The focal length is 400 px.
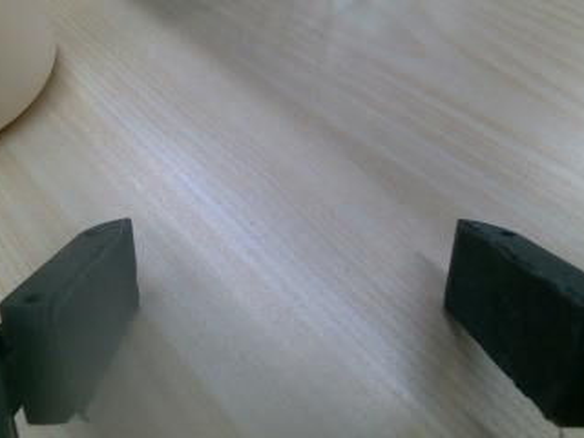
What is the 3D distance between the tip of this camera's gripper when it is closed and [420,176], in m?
0.046

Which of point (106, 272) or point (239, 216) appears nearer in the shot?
point (106, 272)

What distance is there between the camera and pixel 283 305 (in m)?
0.102

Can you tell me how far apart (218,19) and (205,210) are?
0.288 ft

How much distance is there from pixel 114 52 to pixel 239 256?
9.6cm

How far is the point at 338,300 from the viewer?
10.4 cm

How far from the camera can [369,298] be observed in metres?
0.104

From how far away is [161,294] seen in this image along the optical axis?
100 millimetres

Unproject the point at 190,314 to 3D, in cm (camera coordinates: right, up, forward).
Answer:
(-2.6, -2.4, 9.8)

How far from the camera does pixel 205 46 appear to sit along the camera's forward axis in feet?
0.481

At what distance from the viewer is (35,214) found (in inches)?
4.24

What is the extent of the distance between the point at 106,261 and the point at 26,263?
48mm

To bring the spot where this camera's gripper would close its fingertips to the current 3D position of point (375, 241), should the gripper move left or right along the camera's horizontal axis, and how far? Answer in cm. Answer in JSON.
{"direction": "right", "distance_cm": 2.4}

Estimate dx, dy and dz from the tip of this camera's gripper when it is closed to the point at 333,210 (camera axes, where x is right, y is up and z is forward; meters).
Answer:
(0.013, 0.009, 0.003)

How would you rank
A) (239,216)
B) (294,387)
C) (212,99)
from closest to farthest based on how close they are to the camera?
(294,387) → (239,216) → (212,99)

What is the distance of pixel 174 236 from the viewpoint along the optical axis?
0.355 ft

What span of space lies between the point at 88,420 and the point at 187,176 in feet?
0.225

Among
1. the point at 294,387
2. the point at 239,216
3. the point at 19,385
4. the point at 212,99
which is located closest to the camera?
the point at 19,385

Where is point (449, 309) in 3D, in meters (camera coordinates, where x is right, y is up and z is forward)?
(0.039, -0.023, 0.103)

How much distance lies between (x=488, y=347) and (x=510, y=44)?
127 mm

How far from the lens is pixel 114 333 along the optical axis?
77 millimetres

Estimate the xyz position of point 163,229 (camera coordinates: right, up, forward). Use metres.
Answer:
(-0.036, -0.003, 0.109)

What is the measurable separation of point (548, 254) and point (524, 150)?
0.070 m

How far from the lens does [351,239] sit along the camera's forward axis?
0.368ft

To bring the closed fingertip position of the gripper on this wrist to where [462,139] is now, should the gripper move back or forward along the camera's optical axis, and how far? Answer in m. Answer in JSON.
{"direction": "forward", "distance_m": 0.020}

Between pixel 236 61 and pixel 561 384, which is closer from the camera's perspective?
pixel 561 384

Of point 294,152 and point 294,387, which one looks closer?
point 294,387
